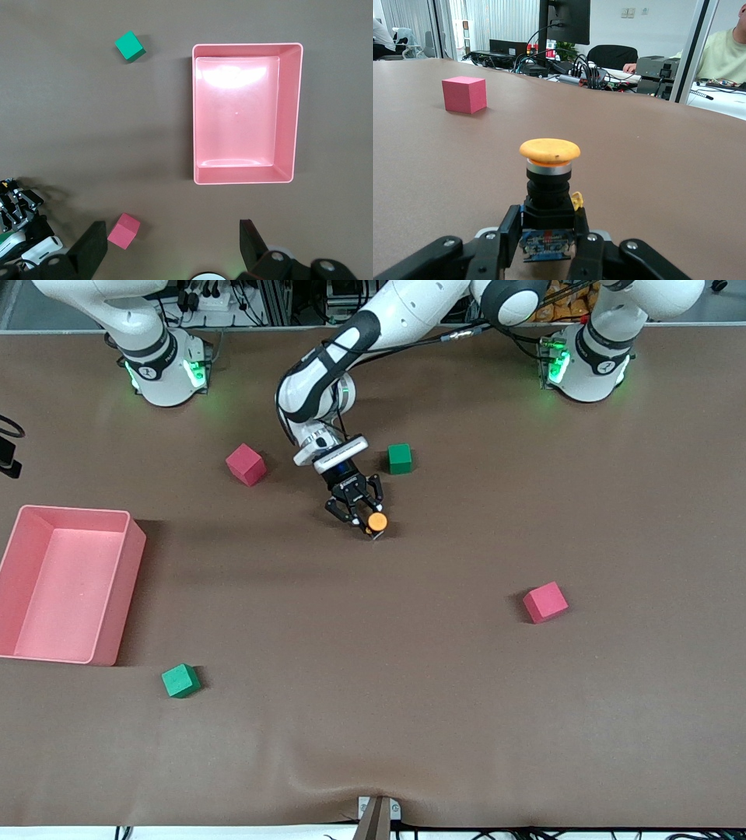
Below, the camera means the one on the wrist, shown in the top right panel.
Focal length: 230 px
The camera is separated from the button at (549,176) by 13.4 cm.
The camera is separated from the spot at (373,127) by 35.7 cm.
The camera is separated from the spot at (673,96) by 57.7 cm.
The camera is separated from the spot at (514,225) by 14.1 cm.
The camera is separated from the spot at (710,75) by 137.4 cm.
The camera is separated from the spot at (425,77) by 72.6 cm.
